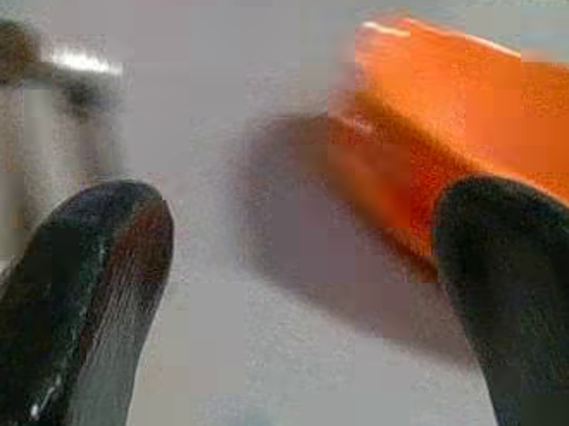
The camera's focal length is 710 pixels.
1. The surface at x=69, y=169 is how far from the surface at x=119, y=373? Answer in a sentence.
The surface at x=119, y=373 and the surface at x=69, y=169 sit about 222 mm from each other.
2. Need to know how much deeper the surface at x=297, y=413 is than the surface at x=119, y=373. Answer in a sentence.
Relative to the surface at x=119, y=373, the surface at x=297, y=413 is further back by 144 mm.
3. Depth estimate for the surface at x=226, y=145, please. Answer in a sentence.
The surface at x=226, y=145 lies at roughly 339 mm from the camera.
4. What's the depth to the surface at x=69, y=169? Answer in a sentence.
As far as I can tell, the surface at x=69, y=169 is 287 mm from the camera.
